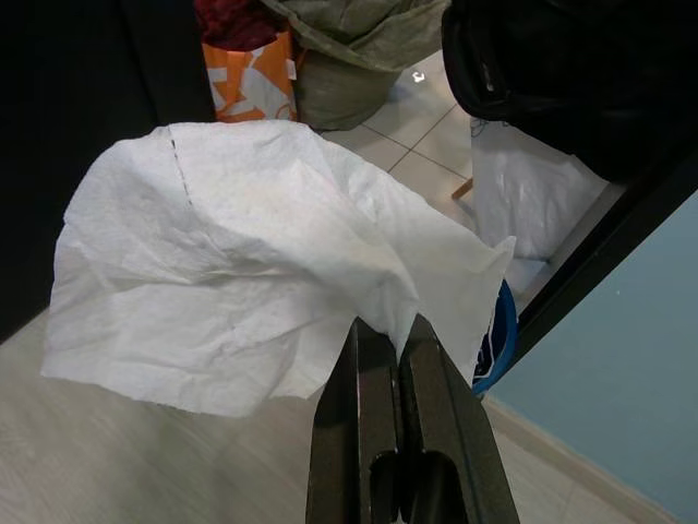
**which is nearer, the crumpled white paper towel at 240,274 or the point at 400,57**
the crumpled white paper towel at 240,274

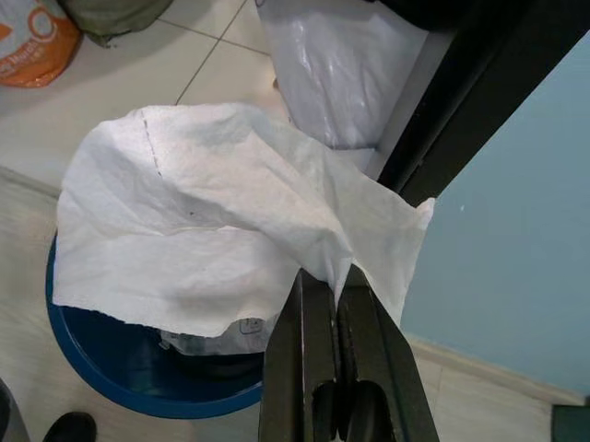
**which is nearer, the point at 303,271 or the point at 128,307**
the point at 303,271

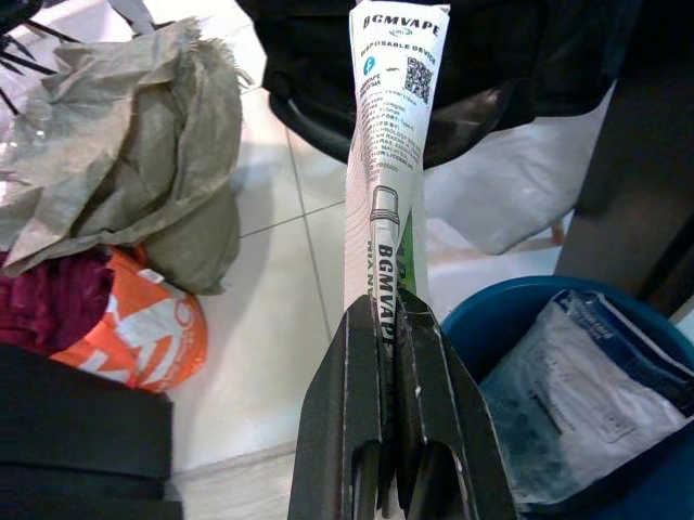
**which is nearer, the long white BGMVAPE pack at 386,141 or the point at 343,337**
the point at 343,337

